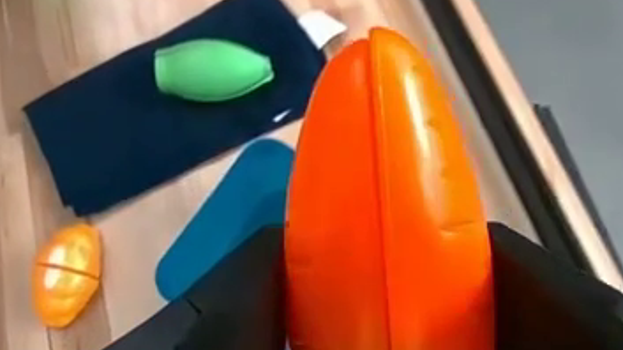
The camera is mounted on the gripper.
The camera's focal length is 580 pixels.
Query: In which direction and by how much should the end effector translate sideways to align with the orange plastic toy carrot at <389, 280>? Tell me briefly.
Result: From here, 0.3 cm left.
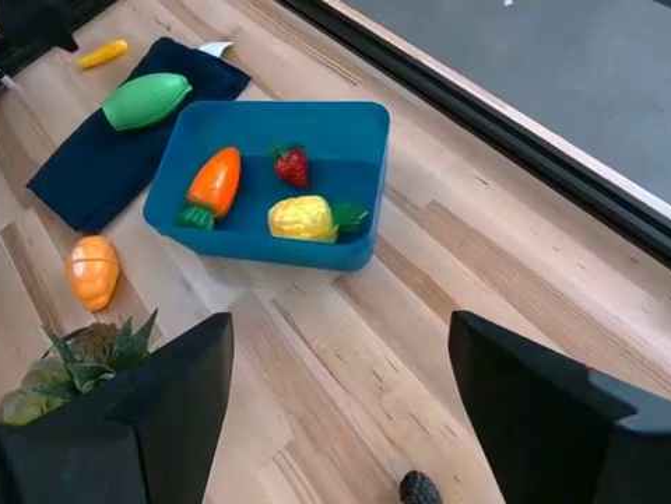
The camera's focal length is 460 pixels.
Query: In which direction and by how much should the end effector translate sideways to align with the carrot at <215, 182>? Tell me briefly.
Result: From here, 8.8 cm left.
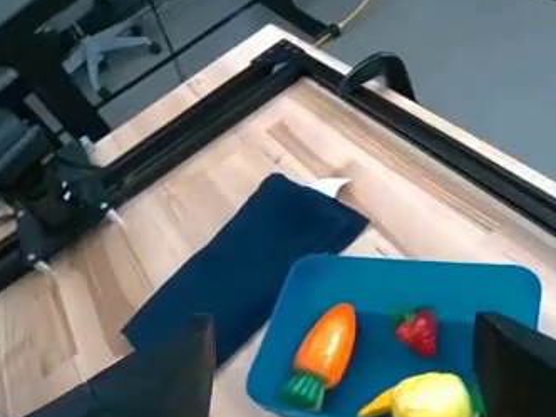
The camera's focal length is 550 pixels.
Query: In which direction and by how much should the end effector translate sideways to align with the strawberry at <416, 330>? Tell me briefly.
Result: From here, 7.6 cm right.
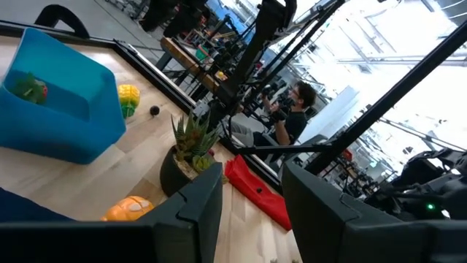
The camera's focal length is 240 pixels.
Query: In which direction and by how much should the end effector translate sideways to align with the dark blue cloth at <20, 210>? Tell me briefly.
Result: From here, 20.2 cm left.
